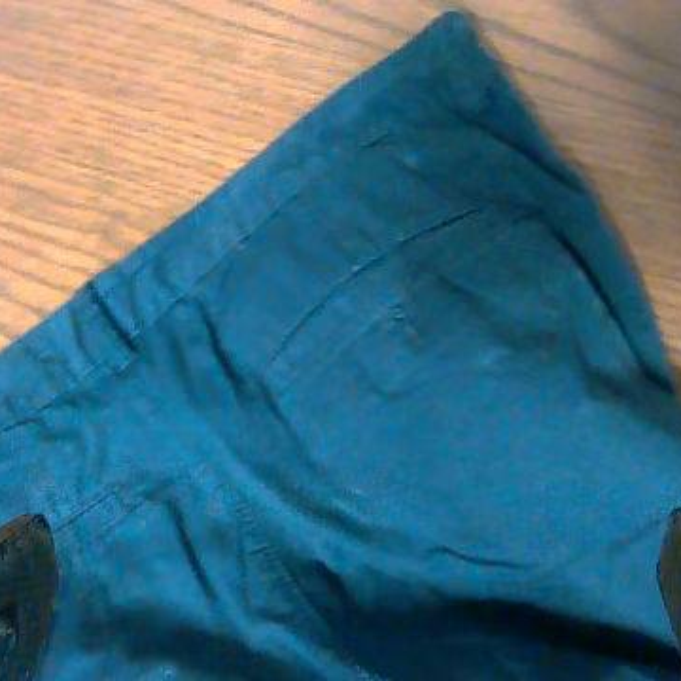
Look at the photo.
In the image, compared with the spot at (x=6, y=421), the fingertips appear lower.
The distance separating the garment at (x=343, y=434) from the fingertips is 7 inches.
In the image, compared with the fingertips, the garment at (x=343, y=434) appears higher.
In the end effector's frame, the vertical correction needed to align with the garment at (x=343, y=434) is 3 inches down.
